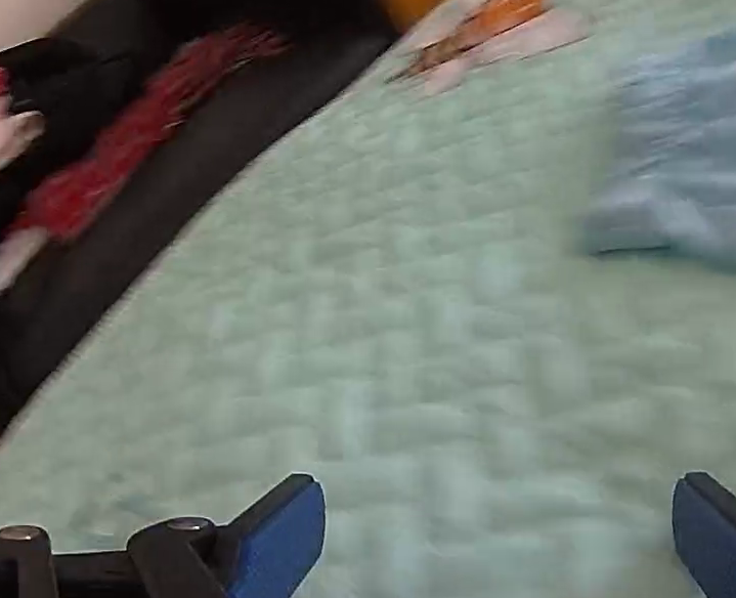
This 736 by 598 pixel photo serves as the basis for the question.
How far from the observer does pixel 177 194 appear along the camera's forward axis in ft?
3.140

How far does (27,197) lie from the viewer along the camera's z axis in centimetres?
102.0

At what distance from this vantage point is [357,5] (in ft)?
3.315

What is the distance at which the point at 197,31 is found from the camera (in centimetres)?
129.2

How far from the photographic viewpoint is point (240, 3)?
117.4 centimetres

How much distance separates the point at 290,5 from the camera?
1097 millimetres

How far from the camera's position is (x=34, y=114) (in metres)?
1.017

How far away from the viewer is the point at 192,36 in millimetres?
1305
